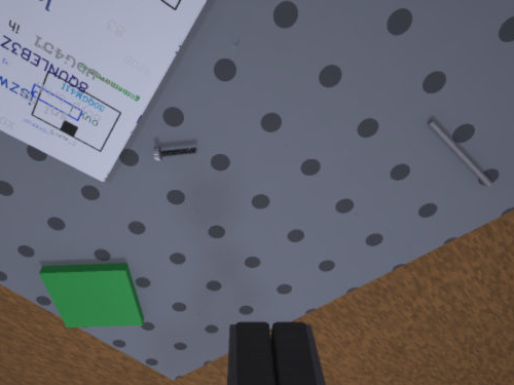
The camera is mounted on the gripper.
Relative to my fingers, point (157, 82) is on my left.
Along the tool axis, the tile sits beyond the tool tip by 18 cm.
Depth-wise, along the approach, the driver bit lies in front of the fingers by 18 cm.
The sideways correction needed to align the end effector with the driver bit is 14 cm right.
